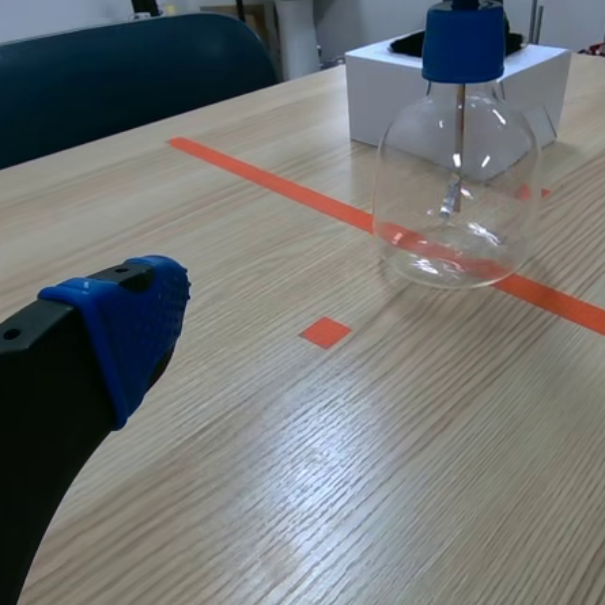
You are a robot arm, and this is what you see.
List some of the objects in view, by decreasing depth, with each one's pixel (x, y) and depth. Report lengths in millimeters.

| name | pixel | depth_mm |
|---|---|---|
| white box | [381, 82] | 449 |
| clear glass bottle | [457, 191] | 266 |

